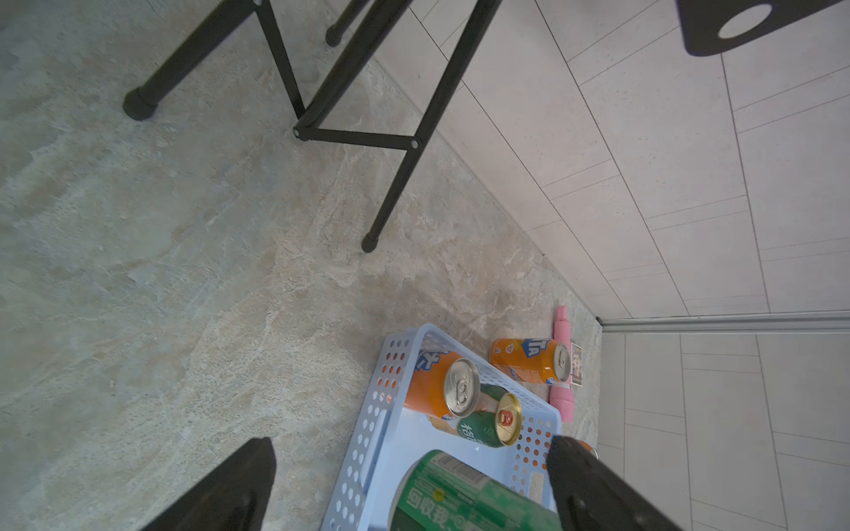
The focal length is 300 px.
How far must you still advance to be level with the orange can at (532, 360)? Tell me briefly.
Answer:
About 0.281 meters.
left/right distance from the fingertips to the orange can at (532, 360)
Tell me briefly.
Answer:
My estimate is 0.179 meters to the right.
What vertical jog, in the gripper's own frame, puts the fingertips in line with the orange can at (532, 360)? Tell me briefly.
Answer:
Go 0.214 meters down.
